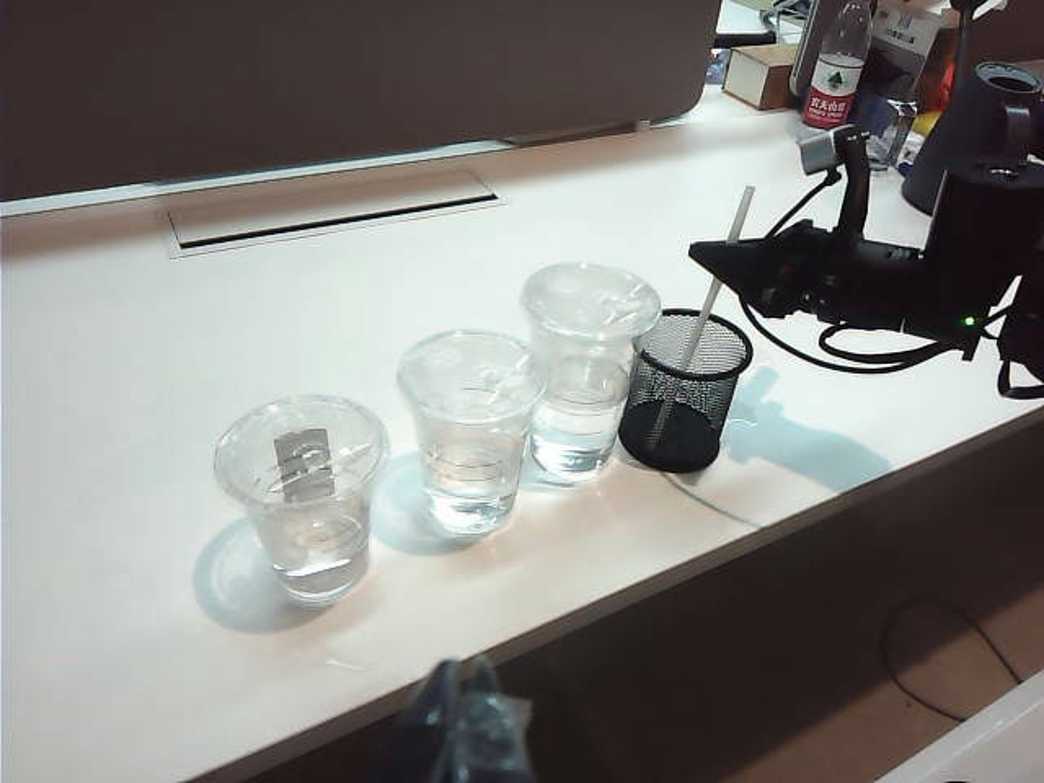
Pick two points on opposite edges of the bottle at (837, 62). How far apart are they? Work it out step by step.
Physical size ≈ 6.3 cm
Edges: (819, 57), (861, 69)
Size in pixels = sqrt((861 - 819)^2 + (69 - 57)^2) = 44 px
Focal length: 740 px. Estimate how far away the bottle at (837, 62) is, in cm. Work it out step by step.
Distance from the camera = focal length * physical size / size in pixels = 740 * 6.3 / 44 = 106.0 cm
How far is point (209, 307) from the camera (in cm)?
71.4
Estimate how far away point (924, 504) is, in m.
1.62
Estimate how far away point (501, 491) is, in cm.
50.3
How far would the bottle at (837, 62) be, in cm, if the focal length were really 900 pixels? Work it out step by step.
Distance from the camera = focal length * physical size / size in pixels = 900 * 6.3 / 44 = 128.9 cm
